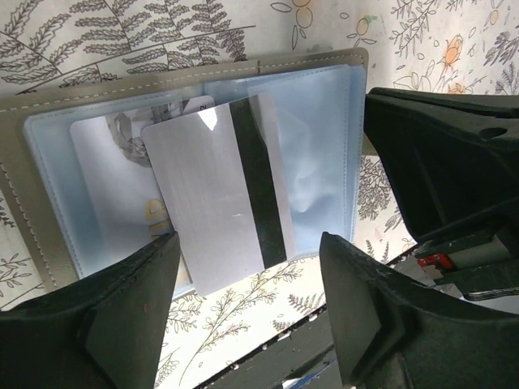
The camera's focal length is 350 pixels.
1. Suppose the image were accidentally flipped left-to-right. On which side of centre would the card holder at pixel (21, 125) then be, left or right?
Right
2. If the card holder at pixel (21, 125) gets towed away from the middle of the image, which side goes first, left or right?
Left
